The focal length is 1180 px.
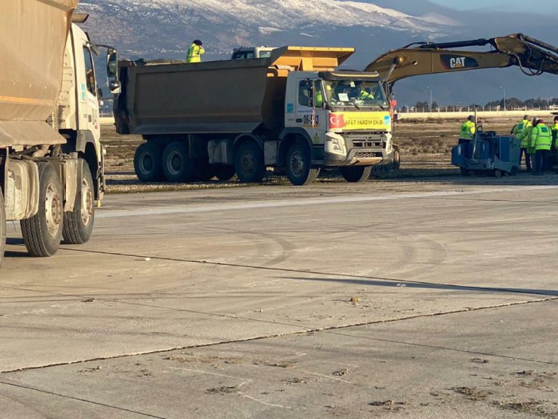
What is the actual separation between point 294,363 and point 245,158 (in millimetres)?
21390

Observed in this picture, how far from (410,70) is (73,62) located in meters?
18.8

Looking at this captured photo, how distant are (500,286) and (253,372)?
435 centimetres

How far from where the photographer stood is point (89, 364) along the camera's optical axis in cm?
779

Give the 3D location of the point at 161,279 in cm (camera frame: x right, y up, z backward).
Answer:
(-119, -71, -1191)

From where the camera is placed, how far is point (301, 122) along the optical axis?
27.5 meters

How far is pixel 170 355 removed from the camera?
8119 mm

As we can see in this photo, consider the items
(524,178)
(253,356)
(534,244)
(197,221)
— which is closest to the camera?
(253,356)

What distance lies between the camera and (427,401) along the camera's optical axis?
6800 millimetres

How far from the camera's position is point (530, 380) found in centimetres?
731

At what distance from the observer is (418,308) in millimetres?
10050

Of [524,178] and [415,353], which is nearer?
[415,353]

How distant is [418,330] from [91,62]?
9.20 meters

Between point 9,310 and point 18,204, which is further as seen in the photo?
point 18,204

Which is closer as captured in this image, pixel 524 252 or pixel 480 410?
pixel 480 410

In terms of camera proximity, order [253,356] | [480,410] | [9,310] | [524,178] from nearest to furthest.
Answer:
[480,410], [253,356], [9,310], [524,178]

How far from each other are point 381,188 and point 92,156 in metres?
11.4

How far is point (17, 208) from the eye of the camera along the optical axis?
1277 centimetres

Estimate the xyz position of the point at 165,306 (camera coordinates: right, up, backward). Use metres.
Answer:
(-0.99, -0.84, -10.19)

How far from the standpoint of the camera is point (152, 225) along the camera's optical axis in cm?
1820

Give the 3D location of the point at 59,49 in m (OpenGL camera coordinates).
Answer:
(-2.70, 1.98, -14.46)

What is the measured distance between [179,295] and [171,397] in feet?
12.9

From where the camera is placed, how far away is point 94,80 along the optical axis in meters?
17.0
